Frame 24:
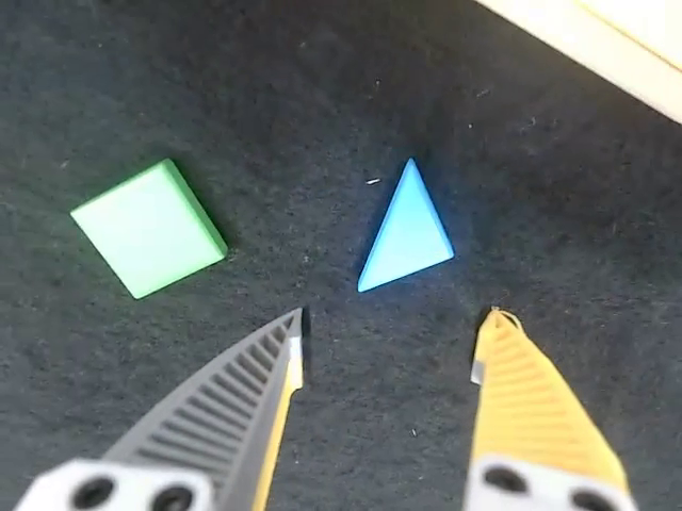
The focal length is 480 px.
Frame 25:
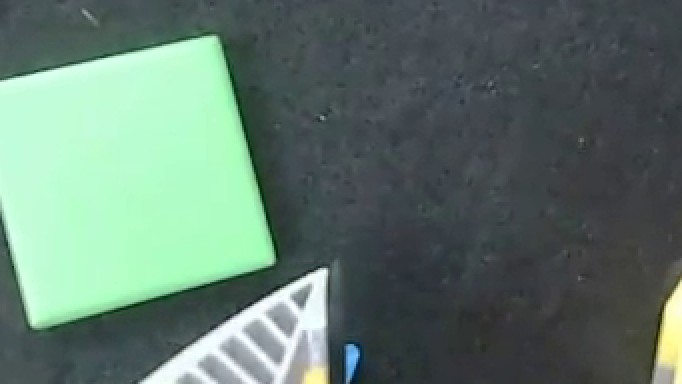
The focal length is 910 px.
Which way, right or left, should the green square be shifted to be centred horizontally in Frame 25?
Right
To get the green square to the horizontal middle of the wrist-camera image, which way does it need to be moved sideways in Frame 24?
Right
